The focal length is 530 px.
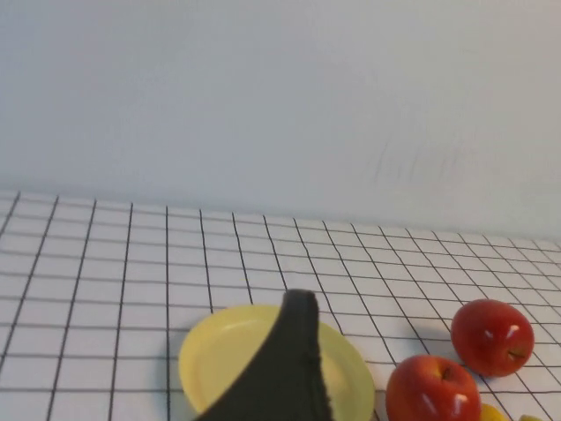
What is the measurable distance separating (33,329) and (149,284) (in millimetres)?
124

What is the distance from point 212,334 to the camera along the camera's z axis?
501mm

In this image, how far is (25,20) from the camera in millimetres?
608

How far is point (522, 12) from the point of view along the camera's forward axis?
0.724m

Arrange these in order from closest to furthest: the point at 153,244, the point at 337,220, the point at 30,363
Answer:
the point at 30,363 → the point at 153,244 → the point at 337,220

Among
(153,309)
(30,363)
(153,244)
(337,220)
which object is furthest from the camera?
(337,220)

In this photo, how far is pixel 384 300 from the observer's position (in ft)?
2.094

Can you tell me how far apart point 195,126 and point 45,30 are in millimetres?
204

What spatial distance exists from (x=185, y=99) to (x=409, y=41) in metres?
0.305

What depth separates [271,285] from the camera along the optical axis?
0.624 metres

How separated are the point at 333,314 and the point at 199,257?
0.559 ft

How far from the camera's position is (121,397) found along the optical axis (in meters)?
0.428

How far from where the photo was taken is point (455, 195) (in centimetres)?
85.2

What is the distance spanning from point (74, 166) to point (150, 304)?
26.0 centimetres

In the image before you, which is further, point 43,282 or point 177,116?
point 177,116

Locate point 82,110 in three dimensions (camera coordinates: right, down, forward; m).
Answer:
(-0.246, -0.124, 0.666)

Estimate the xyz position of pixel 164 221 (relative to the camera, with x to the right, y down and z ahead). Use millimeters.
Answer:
(-149, 14, 685)

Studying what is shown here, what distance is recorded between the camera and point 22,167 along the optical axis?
2.249 feet

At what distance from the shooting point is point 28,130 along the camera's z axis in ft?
2.180

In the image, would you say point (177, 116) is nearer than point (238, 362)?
No

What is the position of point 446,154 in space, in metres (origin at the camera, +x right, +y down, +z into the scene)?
(0.252, -0.084, 0.813)

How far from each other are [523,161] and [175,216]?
54.6cm

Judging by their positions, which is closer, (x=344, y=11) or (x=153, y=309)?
(x=153, y=309)
